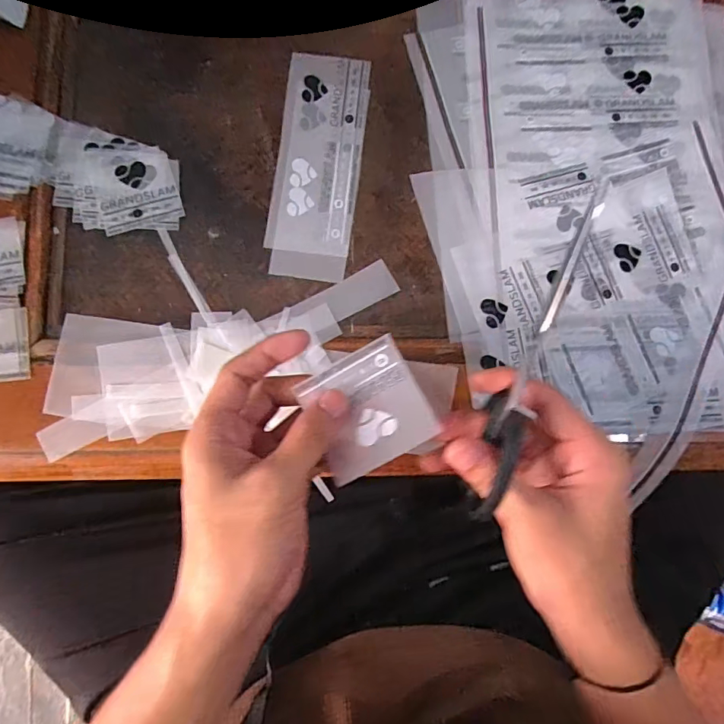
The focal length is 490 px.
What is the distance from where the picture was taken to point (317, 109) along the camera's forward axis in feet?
1.230

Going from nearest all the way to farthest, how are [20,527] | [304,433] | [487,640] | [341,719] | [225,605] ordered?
[225,605], [304,433], [341,719], [487,640], [20,527]

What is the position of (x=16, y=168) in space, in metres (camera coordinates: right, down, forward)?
(-0.251, -0.141, 0.352)

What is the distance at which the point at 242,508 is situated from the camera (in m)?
0.229

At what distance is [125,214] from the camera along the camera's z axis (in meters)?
0.359

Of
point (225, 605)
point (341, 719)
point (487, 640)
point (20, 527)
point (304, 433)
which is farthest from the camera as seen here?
point (20, 527)

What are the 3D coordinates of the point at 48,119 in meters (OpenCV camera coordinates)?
(-0.232, -0.179, 0.358)

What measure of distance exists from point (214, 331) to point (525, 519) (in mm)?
243

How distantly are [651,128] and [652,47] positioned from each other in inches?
2.65

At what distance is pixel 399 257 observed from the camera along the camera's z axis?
0.399 meters

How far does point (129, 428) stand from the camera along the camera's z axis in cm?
34.6

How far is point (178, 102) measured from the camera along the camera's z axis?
1.290ft

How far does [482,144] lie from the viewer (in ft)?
1.243

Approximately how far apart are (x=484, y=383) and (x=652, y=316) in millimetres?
185

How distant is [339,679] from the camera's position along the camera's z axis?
317 mm

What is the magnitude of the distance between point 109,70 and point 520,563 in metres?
0.451

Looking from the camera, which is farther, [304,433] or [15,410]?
[15,410]

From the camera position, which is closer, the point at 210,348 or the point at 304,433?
the point at 304,433

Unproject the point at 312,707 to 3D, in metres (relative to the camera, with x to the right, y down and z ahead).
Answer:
(-0.032, 0.221, 0.310)

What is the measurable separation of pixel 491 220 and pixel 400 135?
11.1 centimetres

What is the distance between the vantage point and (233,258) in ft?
1.285

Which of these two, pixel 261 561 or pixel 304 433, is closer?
pixel 261 561

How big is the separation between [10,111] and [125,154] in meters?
0.087
